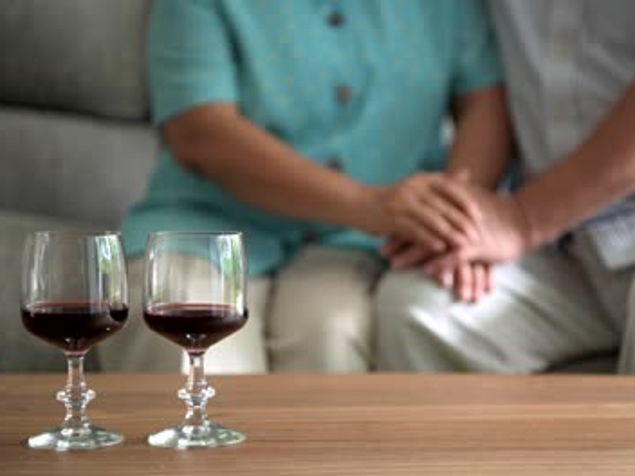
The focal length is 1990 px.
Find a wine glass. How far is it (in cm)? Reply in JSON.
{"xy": [74, 318], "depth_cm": 133.2}
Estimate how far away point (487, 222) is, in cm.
188.3
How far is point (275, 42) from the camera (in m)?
1.994
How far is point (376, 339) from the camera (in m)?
1.869
